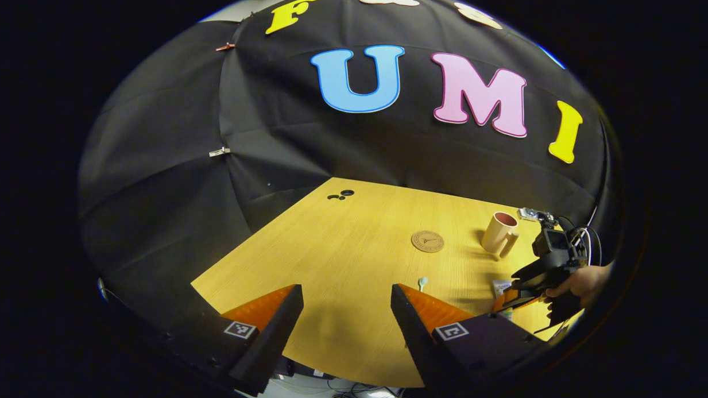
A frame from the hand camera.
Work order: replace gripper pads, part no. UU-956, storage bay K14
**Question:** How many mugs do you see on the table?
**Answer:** Just one

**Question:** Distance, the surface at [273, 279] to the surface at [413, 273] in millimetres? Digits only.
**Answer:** 286

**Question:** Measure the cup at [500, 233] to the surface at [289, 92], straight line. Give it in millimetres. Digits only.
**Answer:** 851

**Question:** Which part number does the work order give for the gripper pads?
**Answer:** UU-956

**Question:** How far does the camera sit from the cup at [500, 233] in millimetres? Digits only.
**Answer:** 339

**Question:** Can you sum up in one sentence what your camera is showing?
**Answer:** A fisheye view over a light wooden table with a mug, a round flat disc and a few small items on it, black fabric with big colourful letters behind, and a hand holding another gripper device on the right.

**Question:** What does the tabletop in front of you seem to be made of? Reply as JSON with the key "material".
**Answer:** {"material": "wood"}

